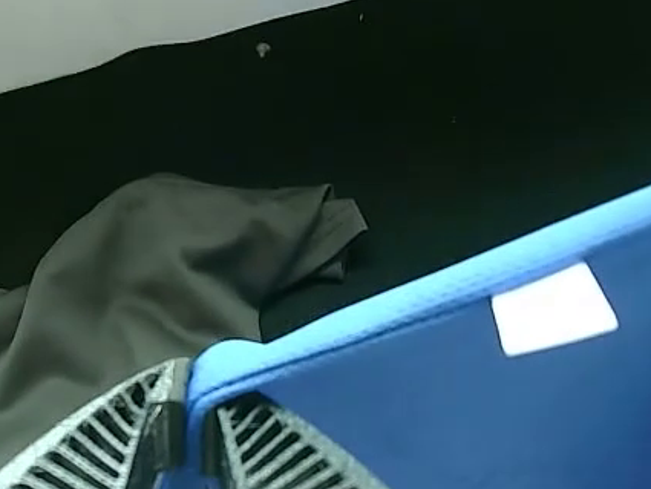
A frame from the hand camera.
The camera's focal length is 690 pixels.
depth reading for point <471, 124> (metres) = 0.45
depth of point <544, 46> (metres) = 0.46
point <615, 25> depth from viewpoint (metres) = 0.46
